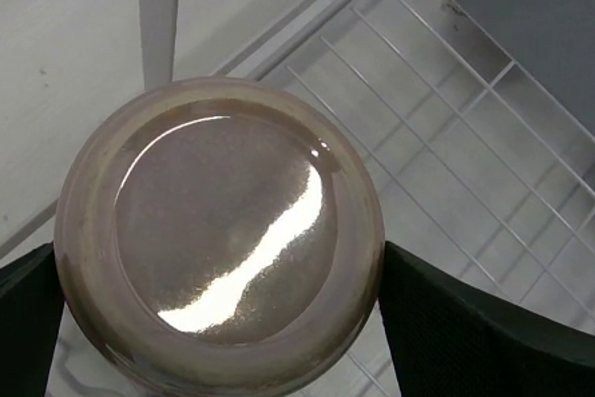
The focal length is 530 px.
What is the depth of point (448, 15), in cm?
34.5
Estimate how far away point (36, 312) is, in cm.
12.0
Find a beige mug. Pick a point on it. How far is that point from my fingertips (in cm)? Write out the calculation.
Where the fingertips would meet: at (219, 248), depth ~ 14.9 cm
Beige mug: at (218, 239), depth ~ 12.4 cm
Ahead = object depth - fingertip depth = 12.4 - 14.9 = -2.5 cm
Right of the fingertips ~ 0.0 cm
Down from the fingertips ~ -0.5 cm
Total distance = sqrt(ahead**2 + right**2 + down**2) = sqrt((-2.5)**2 + 0.0**2 + (-0.5)**2) = 2.5 cm
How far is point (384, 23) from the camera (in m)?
0.337
